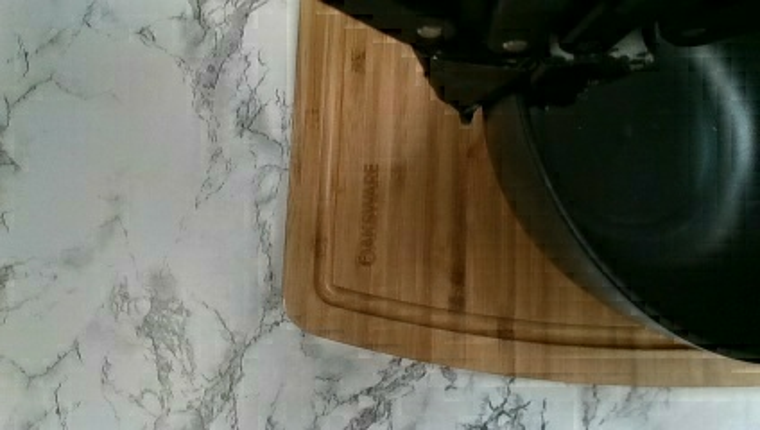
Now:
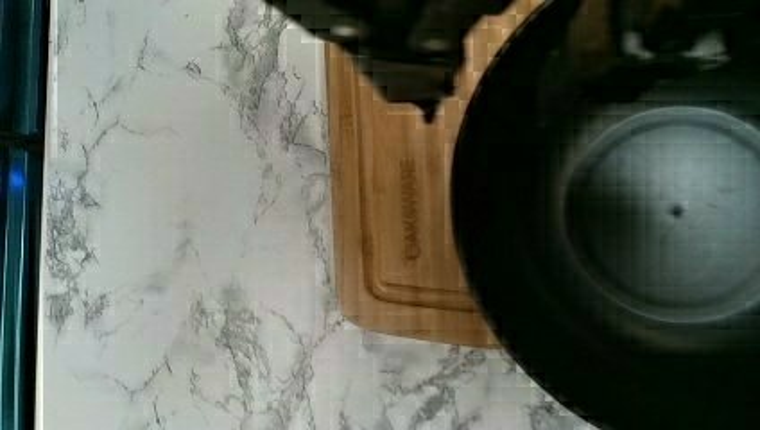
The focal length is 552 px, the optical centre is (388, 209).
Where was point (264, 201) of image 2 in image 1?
[209, 186]
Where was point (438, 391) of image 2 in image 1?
[374, 402]
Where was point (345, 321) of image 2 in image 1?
[284, 322]
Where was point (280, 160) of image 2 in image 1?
[232, 145]
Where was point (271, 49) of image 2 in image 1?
[236, 29]
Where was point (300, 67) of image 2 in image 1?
[266, 52]
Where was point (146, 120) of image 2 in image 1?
[84, 81]
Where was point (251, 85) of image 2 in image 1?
[210, 62]
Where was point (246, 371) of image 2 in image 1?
[167, 365]
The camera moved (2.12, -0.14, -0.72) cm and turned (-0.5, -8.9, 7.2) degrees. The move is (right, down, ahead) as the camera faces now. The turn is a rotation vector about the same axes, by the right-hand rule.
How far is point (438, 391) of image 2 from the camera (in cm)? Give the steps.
Match in image 1: (374, 402)
Lens distortion: small
Corrected for the turn = (374, 402) rotated by (0.5, 8.9, -7.2) degrees = (484, 394)
Shift in x = 484 - 438 = 46 px
Pixels from centre = 484 - 388 = 96 px
Depth = (focal length · move right - pixels from centre · move ahead) / shift = (552 · 2.12 - 96 · (-0.72)) / 46 = (1170.24 - (-69.12)) / 46 = 1239.36 / 46 = 26.9 cm
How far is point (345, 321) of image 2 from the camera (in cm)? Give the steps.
Match in image 1: (284, 322)
Lens distortion: small
Corrected for the turn = (284, 322) rotated by (0.5, 8.9, -7.2) degrees = (385, 322)
Shift in x = 385 - 345 = 40 px
Pixels from centre = 385 - 388 = -3 px
Depth = (focal length · move right - pixels from centre · move ahead) / shift = (552 · 2.12 - (-3) · (-0.72)) / 40 = (1170.24 - 2.16) / 40 = 1168.08 / 40 = 29.2 cm
